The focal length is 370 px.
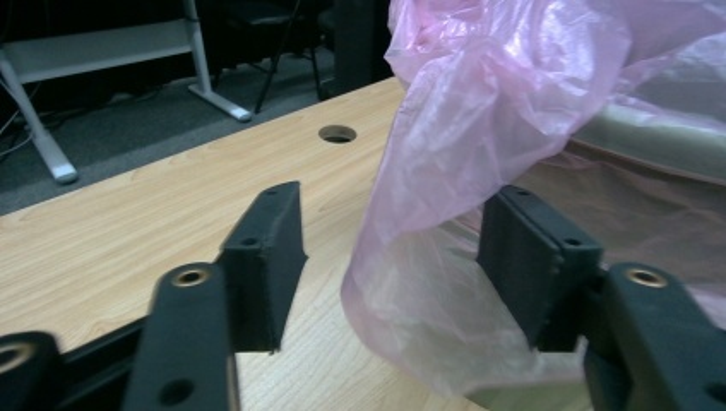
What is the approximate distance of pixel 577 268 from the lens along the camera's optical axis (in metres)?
0.073

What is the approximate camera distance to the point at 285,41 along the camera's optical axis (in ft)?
6.221

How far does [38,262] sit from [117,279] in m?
0.068

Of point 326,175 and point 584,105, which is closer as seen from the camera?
point 584,105

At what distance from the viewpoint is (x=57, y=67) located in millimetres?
1484

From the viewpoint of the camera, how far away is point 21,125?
1.536 metres

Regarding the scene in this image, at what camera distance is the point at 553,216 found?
0.085 meters

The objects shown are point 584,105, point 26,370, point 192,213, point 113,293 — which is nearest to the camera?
point 26,370

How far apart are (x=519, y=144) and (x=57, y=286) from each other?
330 millimetres

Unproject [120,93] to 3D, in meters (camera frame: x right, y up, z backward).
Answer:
(-1.235, 0.573, -1.878)

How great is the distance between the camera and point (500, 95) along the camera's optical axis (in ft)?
0.308

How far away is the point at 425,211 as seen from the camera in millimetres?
100

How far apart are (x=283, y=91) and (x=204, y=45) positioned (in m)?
0.463

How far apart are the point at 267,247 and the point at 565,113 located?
81 mm

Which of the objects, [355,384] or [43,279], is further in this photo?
[43,279]

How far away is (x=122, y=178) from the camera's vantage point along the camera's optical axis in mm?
378

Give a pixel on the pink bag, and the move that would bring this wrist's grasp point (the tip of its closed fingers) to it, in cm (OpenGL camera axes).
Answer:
(446, 161), offset (1.2, 1.9, 1.7)

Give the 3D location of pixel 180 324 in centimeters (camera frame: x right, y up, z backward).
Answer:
(-2.8, -1.8, -5.7)
